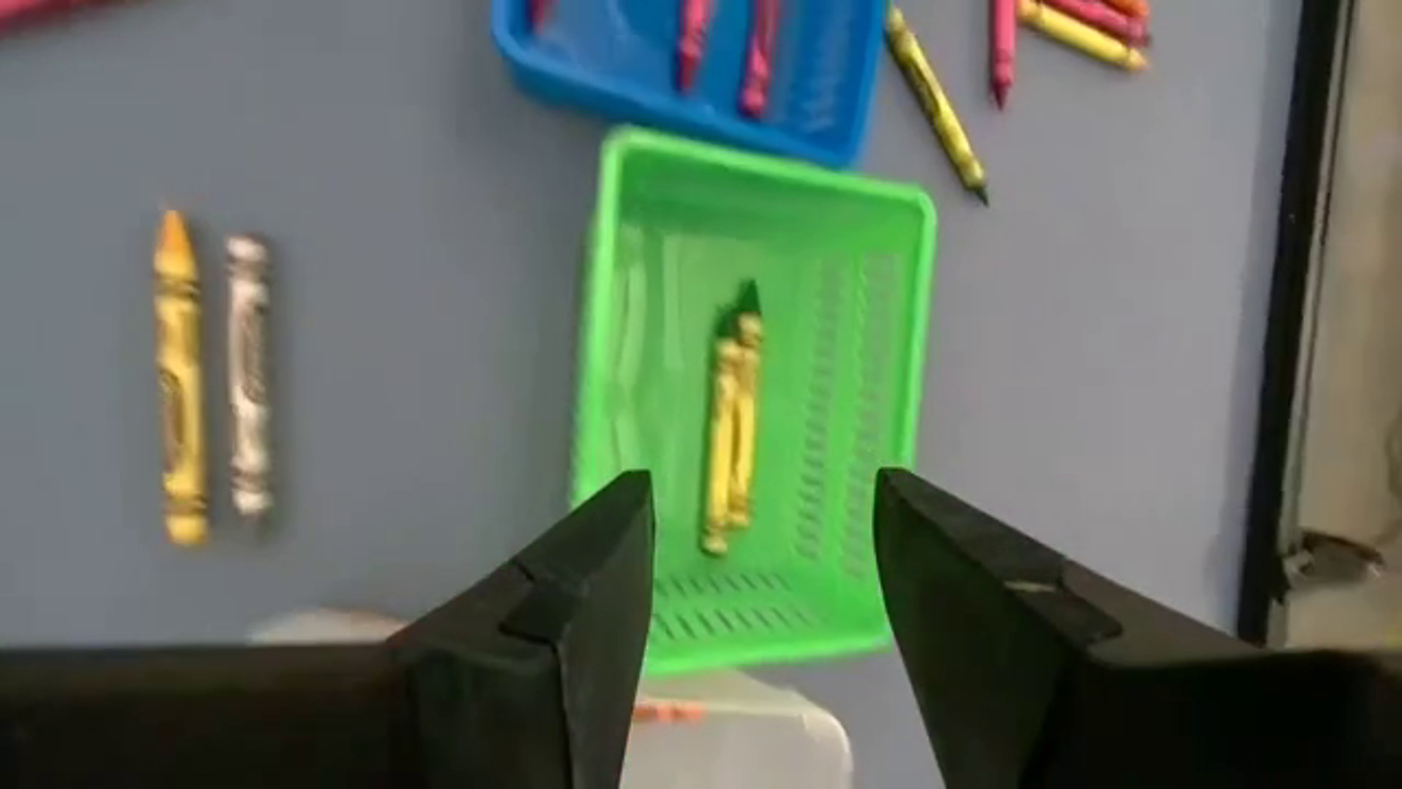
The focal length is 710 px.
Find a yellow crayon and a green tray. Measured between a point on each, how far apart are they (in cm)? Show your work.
Yellow crayon: at (178, 277), depth ≈ 19.1 cm
Green tray: at (717, 218), depth ≈ 24.6 cm
Gap across the image ≈ 15.1 cm
Depth gap = 24.6 − 19.1 = 5.5 cm
Distance = √(gap across the image² + depth gap²) = √(15.1² + 5.5²) = 16.1 cm
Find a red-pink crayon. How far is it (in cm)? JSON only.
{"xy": [1000, 88], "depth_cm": 30.6}
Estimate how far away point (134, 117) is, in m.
0.19
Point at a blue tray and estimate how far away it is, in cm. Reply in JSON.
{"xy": [585, 77], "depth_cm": 18.4}
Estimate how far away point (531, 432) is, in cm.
24.1
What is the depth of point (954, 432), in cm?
31.7
